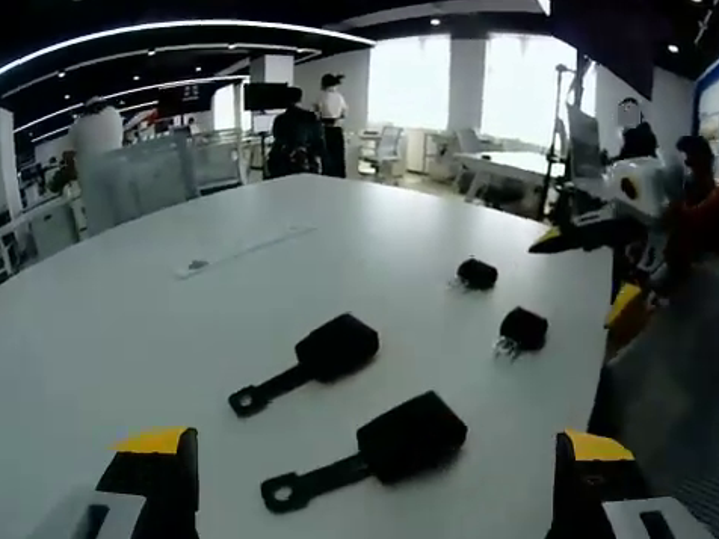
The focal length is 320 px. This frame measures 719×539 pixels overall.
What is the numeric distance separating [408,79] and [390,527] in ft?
17.403

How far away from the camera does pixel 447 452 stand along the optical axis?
0.712 ft

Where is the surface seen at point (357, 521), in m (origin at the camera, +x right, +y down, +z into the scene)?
(-0.004, 0.172, 0.169)

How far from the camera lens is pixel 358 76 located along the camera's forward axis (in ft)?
16.021

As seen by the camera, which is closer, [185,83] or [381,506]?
[381,506]

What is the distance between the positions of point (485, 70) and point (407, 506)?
4.737 meters

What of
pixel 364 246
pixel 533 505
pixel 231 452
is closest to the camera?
pixel 533 505

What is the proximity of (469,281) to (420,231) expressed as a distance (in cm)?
21.5

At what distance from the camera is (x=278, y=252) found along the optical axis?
21.89 inches

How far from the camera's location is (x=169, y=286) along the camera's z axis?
17.96 inches

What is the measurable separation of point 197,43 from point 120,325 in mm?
5659

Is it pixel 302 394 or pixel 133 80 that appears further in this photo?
pixel 133 80

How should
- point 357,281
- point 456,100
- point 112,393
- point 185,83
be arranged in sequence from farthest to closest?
point 185,83 > point 456,100 > point 357,281 > point 112,393

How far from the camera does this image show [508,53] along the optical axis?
321.8 centimetres

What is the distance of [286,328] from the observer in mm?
367

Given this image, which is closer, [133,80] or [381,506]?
[381,506]

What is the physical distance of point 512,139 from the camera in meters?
3.536

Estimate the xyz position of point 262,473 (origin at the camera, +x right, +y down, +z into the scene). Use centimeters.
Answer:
(-7.7, 15.6, 20.2)

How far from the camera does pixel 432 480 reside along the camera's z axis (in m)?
0.196

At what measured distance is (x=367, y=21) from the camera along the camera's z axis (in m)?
4.009

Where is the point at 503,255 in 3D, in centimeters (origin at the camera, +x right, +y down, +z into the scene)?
(26.0, -2.6, 53.7)

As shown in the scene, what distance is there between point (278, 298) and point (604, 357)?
0.432m

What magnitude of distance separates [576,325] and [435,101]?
4.677 metres
